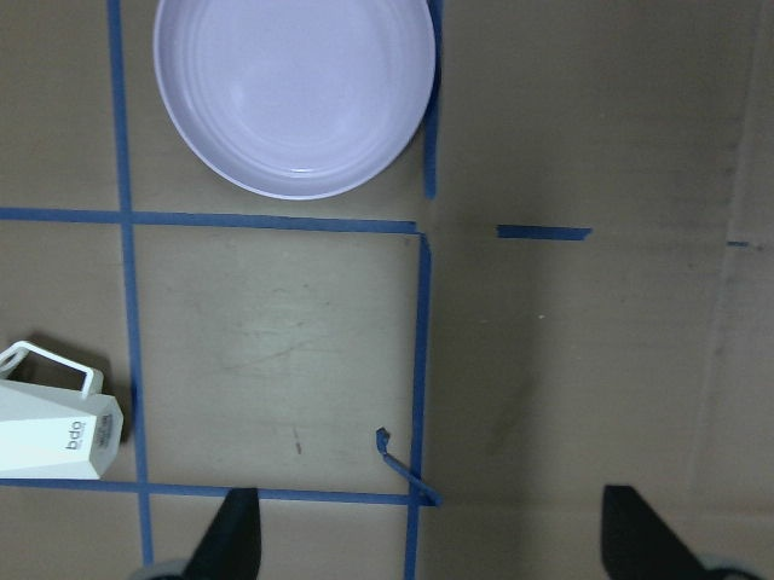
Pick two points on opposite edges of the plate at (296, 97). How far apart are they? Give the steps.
Real size: about 19.0 cm
Edges: (163, 99), (427, 99)
Apparent size = 427 - 163 = 264 px
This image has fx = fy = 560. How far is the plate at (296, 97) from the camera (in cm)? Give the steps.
Distance = focal length * real size / apparent size = 560 * 19.0 / 264 = 40.3 cm
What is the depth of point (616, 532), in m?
0.137
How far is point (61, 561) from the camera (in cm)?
51.4
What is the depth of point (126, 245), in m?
0.450
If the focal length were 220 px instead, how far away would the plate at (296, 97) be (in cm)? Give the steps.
Distance = focal length * real size / apparent size = 220 * 19.0 / 264 = 15.8 cm
